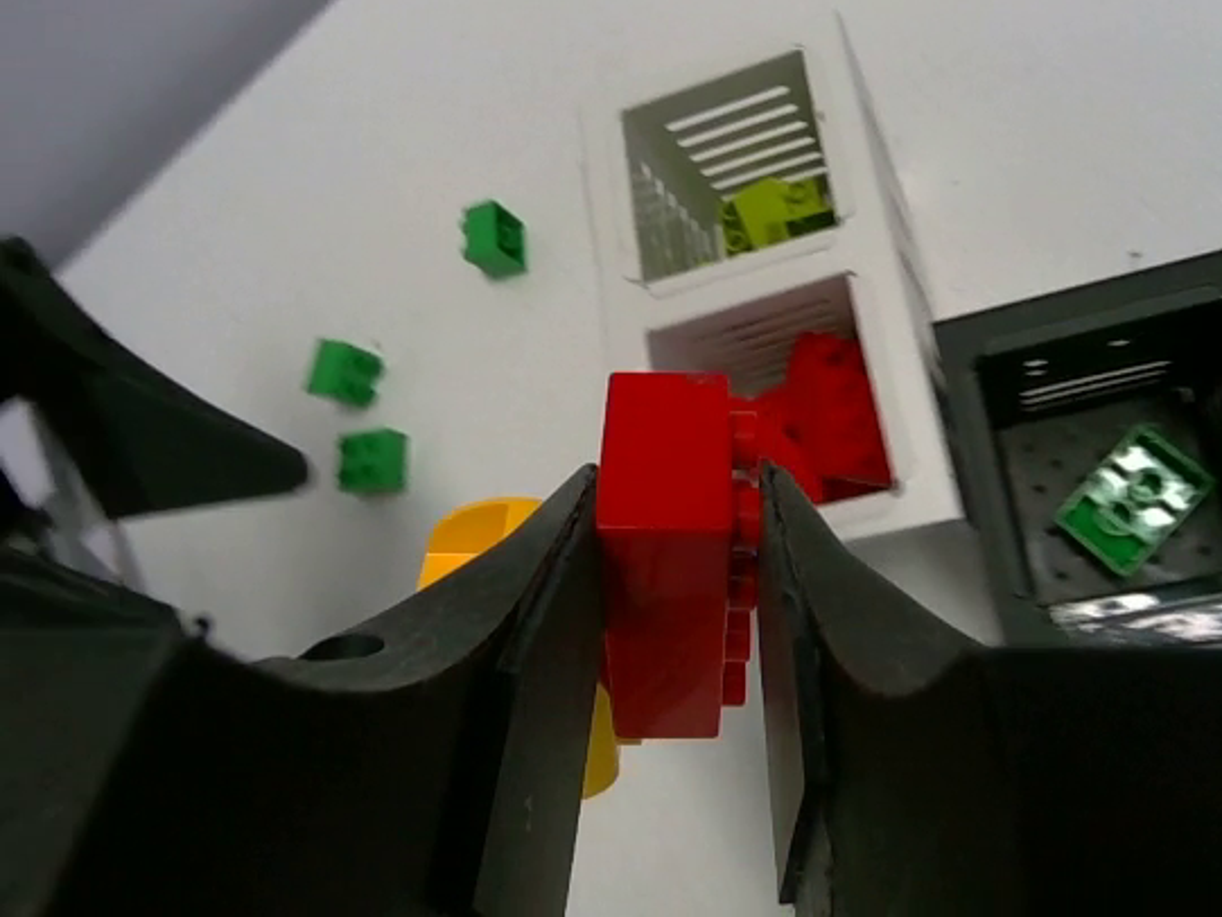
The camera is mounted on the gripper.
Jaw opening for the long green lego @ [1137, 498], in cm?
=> around 3.3 centimetres
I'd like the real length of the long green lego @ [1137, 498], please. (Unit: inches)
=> around 1.9 inches
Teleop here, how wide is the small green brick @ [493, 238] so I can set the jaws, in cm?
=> around 3.3 centimetres
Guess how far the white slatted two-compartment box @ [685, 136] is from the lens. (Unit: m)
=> around 0.360 metres
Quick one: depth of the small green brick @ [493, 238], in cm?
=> around 47.3 centimetres
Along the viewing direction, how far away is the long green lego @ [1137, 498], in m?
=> around 0.325 metres
